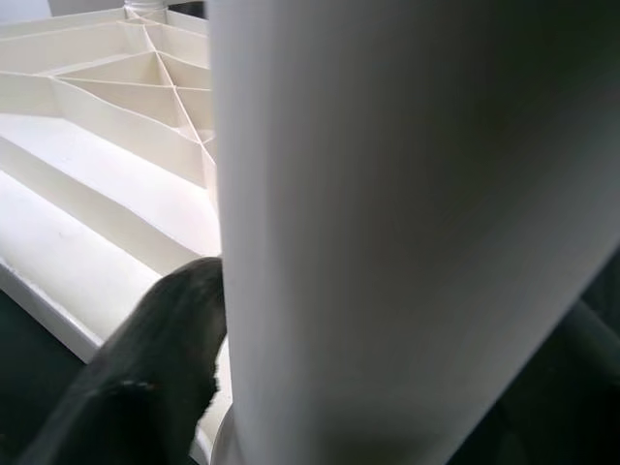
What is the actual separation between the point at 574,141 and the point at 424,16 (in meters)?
0.02

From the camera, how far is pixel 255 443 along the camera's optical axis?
0.238 feet

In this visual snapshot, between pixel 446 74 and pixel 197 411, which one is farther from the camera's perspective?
pixel 197 411

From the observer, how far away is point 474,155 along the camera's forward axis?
45mm

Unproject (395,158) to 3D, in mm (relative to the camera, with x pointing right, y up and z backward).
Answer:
(10, 8, -47)

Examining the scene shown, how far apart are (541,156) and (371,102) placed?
2.1 centimetres

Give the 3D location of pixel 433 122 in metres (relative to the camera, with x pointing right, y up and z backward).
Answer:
(0.014, 0.012, -0.044)

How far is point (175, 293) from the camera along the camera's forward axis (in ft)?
0.22

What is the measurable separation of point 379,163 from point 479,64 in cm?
1.5

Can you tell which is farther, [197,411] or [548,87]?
[197,411]

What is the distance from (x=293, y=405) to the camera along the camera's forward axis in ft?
0.20

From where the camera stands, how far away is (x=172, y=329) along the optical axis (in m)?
0.06

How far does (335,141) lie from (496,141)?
1.9 cm

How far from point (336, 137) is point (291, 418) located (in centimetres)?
4.5

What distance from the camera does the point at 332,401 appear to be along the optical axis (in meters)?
0.06

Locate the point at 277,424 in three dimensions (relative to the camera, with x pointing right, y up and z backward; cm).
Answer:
(-0.5, -3.3, -6.5)

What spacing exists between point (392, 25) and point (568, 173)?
0.03m

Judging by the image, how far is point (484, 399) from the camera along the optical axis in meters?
0.06

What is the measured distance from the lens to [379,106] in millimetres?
45

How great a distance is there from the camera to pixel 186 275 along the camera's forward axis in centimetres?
7.1

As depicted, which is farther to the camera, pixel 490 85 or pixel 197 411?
pixel 197 411
